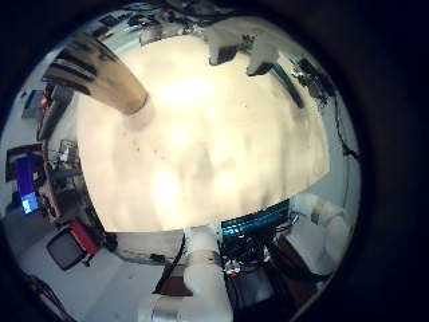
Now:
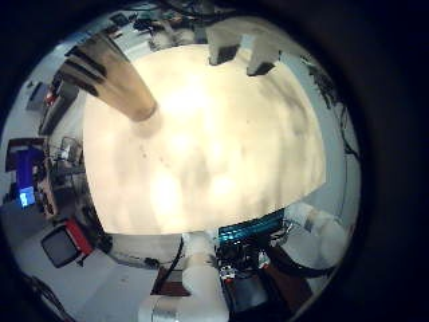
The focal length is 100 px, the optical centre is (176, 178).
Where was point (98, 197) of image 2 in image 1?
[96, 196]
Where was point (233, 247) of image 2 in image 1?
[237, 241]
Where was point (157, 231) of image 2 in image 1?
[158, 227]
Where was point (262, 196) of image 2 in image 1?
[266, 188]
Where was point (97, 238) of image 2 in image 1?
[102, 237]
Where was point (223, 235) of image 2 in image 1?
[228, 228]
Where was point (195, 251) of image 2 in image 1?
[196, 248]
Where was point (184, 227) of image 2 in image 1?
[185, 222]
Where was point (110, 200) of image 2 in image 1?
[108, 198]
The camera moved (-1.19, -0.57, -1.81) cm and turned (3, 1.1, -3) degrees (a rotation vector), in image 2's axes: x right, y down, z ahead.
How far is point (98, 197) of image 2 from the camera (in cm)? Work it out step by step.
In image 1: (96, 196)
Lens distortion: too large to triangulate
Estimated depth ~ 34.6 cm
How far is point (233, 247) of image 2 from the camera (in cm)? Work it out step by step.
In image 1: (237, 241)
Lens distortion: too large to triangulate
Estimated depth ~ 34.4 cm
